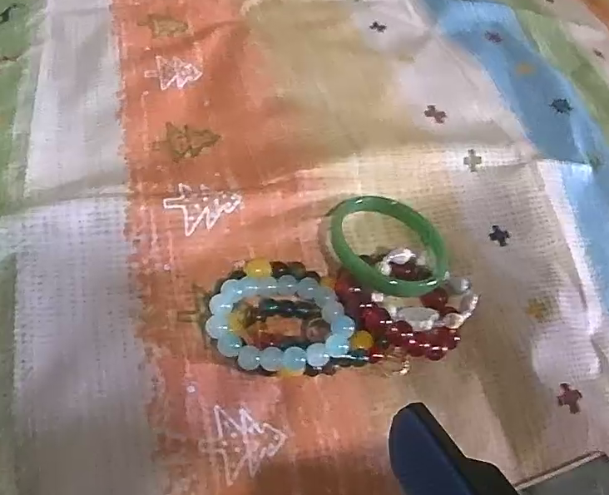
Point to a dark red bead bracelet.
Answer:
(414, 337)

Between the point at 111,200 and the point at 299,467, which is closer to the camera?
the point at 299,467

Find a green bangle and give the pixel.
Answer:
(388, 245)

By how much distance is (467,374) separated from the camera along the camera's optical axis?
10.63 inches

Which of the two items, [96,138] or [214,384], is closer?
[214,384]

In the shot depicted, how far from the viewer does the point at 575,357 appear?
0.283 m

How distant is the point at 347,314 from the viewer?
0.870ft

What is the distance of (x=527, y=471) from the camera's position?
0.245 meters

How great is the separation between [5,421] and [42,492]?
0.040 meters

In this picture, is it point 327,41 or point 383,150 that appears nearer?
point 383,150

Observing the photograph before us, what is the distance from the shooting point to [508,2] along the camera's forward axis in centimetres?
53.7

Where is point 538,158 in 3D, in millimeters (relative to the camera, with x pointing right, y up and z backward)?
(183, 68, -362)

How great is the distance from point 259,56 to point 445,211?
185 mm

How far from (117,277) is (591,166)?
379 mm

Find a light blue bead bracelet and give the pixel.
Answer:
[277, 320]

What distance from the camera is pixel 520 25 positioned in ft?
1.658

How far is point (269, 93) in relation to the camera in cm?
35.8

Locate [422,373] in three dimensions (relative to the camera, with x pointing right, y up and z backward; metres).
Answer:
(0.065, -0.066, -0.266)

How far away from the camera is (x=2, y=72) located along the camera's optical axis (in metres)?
0.329

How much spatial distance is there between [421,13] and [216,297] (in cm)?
37.3
